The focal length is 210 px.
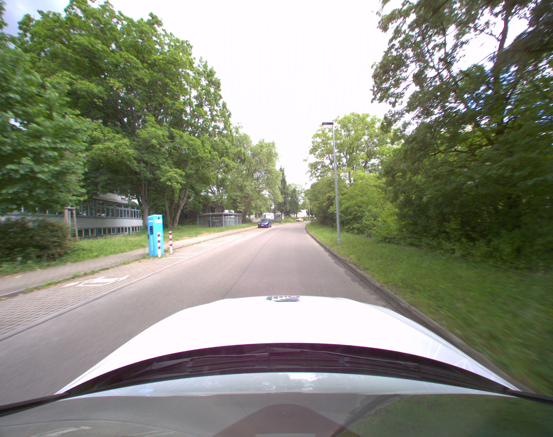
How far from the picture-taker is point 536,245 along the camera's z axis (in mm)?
4867

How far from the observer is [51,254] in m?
7.42

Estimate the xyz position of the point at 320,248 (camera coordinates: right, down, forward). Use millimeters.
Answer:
(2038, 1564, 10611)

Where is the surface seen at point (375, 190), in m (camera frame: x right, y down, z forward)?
(7.33, -2.00, 15.91)

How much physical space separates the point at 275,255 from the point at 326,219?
20866mm

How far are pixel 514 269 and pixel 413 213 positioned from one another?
150 inches

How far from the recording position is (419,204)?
27.2 feet

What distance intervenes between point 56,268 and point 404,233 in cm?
1332

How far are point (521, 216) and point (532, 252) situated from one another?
106 cm

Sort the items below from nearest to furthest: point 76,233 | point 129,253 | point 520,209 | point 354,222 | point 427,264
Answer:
point 427,264 < point 520,209 < point 76,233 < point 129,253 < point 354,222

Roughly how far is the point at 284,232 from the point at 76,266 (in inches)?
704

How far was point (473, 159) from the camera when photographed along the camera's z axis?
541cm

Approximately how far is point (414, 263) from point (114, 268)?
9191mm

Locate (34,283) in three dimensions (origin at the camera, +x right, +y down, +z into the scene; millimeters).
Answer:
(-6105, 1630, 5135)

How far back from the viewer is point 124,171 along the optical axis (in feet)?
60.6

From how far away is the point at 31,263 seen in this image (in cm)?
685

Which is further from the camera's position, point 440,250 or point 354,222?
point 354,222

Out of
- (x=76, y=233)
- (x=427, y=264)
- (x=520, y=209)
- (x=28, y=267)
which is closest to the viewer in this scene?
(x=427, y=264)

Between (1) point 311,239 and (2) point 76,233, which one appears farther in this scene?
(1) point 311,239

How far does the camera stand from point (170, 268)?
6.68 meters

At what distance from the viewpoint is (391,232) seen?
10458mm

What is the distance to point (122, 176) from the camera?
18365 millimetres
